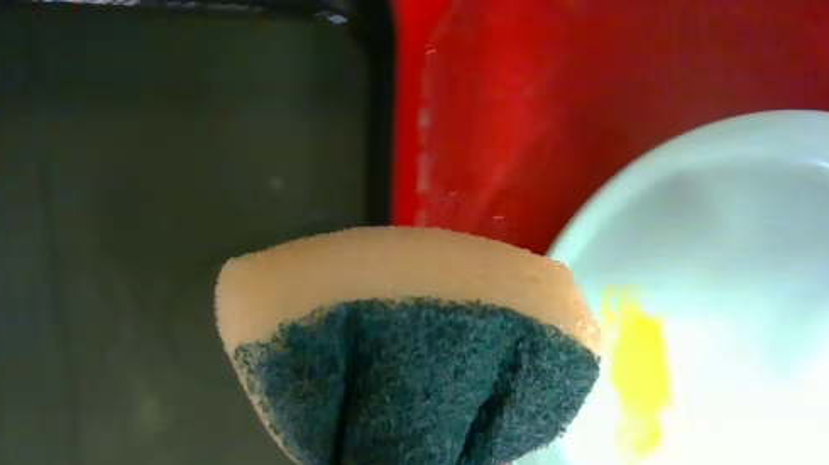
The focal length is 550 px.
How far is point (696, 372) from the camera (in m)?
0.205
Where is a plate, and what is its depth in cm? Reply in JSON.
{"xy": [767, 230], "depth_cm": 19.9}
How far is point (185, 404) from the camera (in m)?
0.192
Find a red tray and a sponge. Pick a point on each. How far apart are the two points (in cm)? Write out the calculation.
Red tray: at (549, 87), depth ≈ 18.9 cm
Sponge: at (408, 335), depth ≈ 7.0 cm
Offset in the image plane ≈ 9.2 cm
Depth offset = 18.9 − 7.0 = 11.9 cm
Distance = √(offset in the image plane² + depth offset²) = √(9.2² + 11.9²) = 15.0 cm
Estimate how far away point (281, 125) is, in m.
0.182
